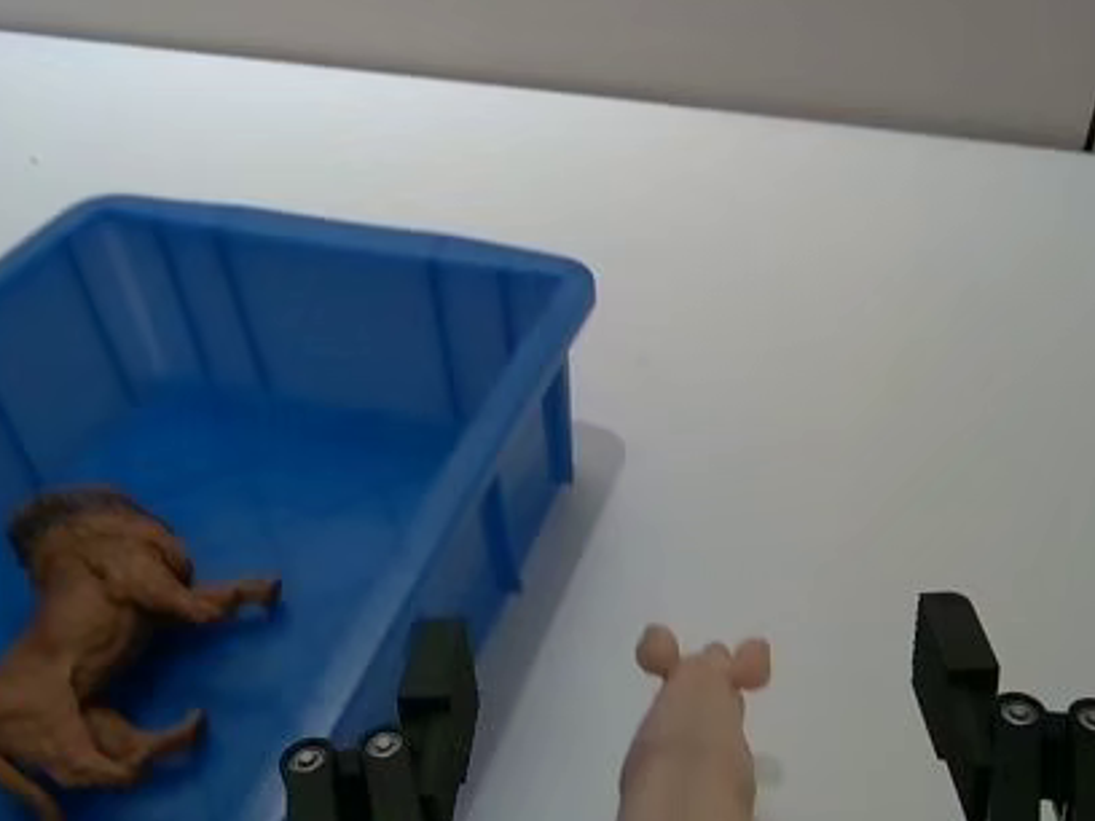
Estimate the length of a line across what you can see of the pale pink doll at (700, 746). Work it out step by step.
Actual size ≈ 2.6 cm
Edge pixels: (632, 742), (752, 750)
Apparent size = sqrt((752 - 632)^2 + (750 - 742)^2) = 120 px
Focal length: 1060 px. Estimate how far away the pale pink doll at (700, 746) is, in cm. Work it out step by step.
Distance = focal length * actual size / apparent size = 1060 * 2.6 / 120 = 23.0 cm
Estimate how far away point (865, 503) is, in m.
0.34
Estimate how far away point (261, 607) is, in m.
0.30
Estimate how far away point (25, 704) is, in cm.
24.5
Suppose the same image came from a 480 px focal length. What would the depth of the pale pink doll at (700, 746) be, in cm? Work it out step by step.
Distance = focal length * actual size / apparent size = 480 * 2.6 / 120 = 10.4 cm
